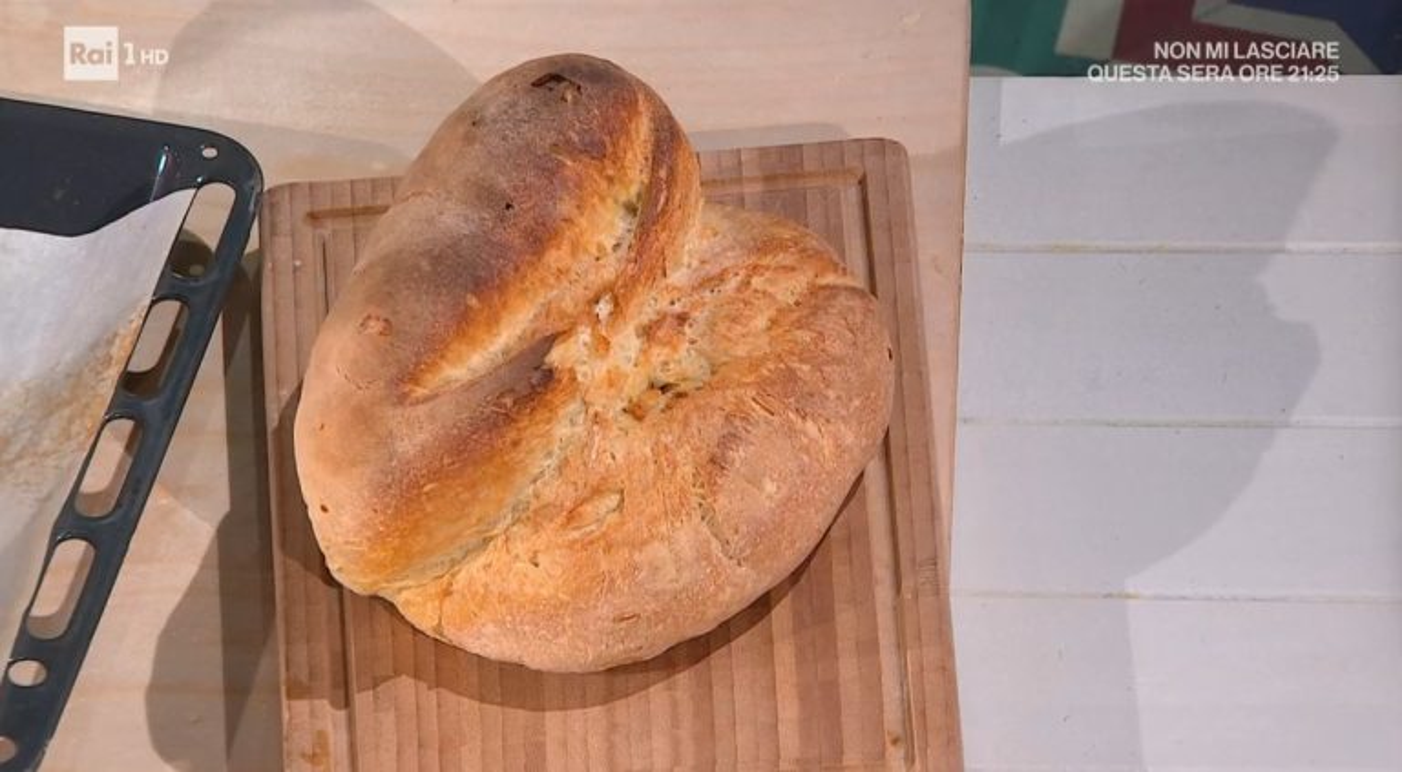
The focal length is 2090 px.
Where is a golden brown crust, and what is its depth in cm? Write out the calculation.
Pixel: (581, 384)
Edges: (504, 657), (658, 99)
Apparent size = √((658 - 504)² + (657 - 99)²) = 579 px
Physical size ≈ 29.0 cm
Distance = focal length · physical size / apparent size = 2090 · 29.0 / 579 = 104.7 cm
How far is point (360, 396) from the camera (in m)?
1.021
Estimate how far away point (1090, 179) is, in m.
1.466
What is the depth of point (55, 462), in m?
1.154
